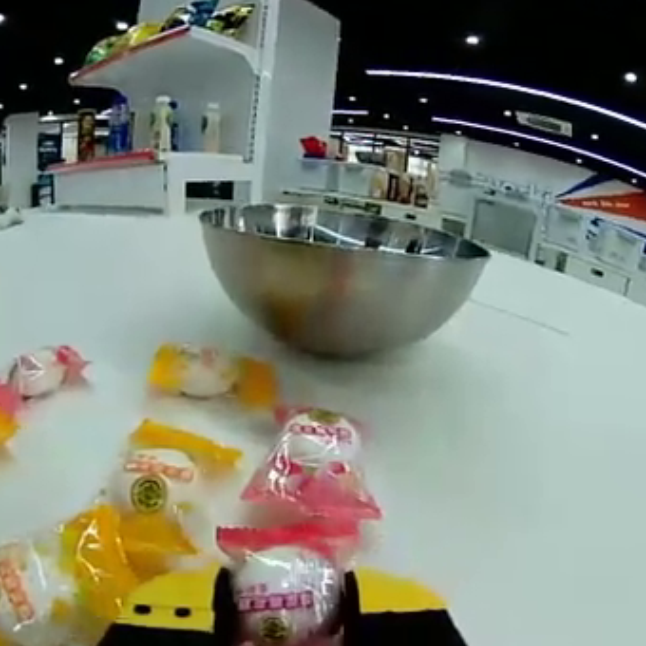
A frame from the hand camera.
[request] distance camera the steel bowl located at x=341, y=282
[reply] 189 mm.
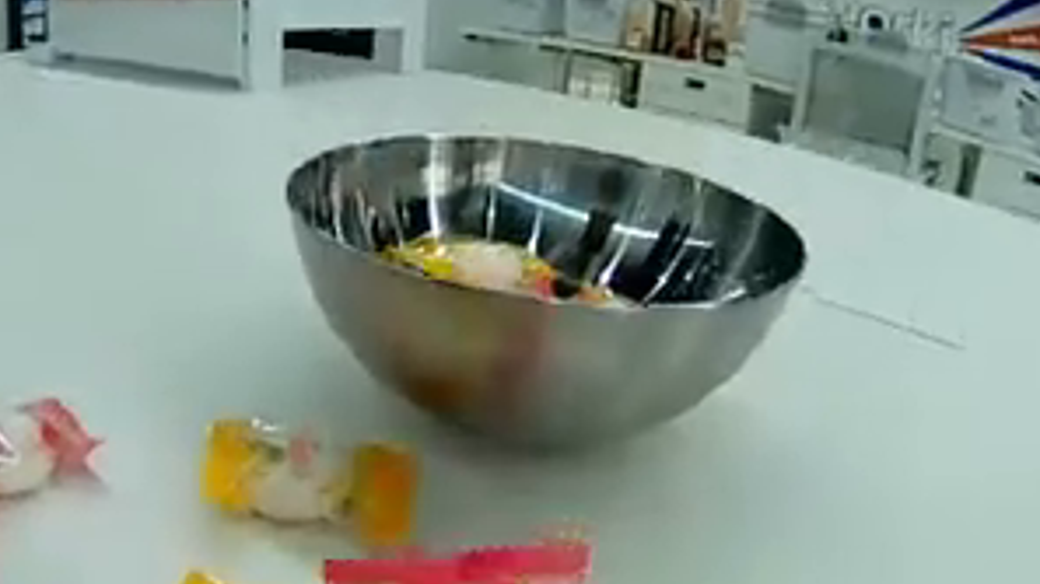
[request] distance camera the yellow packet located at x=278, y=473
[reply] 224 mm.
